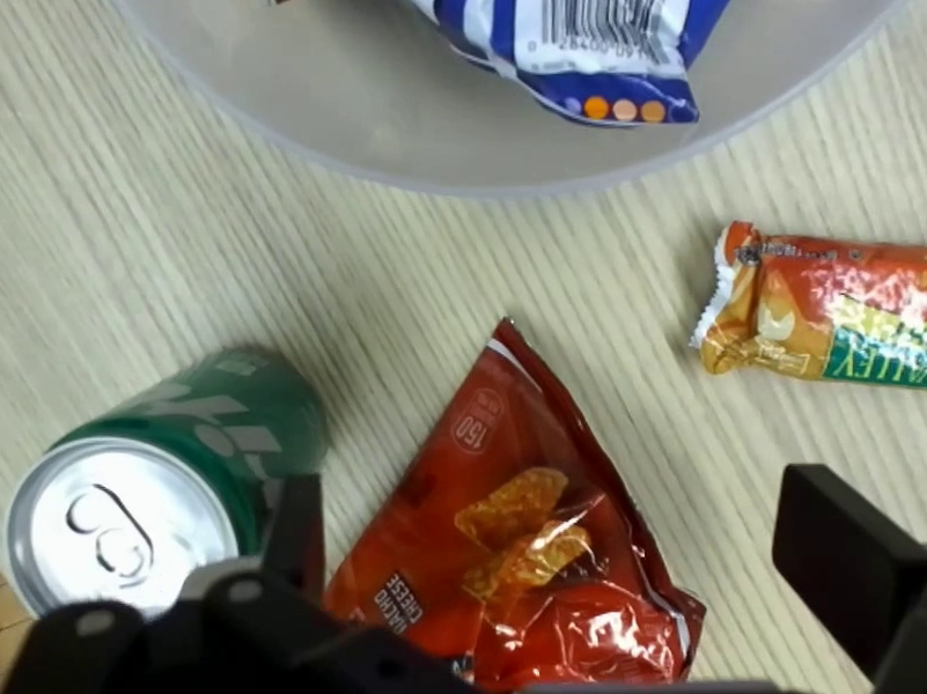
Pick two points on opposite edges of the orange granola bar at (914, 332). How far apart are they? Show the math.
Physical size ≈ 3.9 cm
Edges: (907, 387), (926, 247)
Apparent size = √((926 − 907)² + (387 − 247)²) = 141 px
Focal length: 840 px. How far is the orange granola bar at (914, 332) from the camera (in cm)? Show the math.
Depth = focal length × physical size ÷ apparent size = 840 × 3.9 ÷ 141 = 23.2 cm
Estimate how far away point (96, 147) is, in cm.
26.9
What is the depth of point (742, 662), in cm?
29.4
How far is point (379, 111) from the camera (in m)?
0.210
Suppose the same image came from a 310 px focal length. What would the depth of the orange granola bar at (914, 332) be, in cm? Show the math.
Depth = focal length × physical size ÷ apparent size = 310 × 3.9 ÷ 141 = 8.6 cm
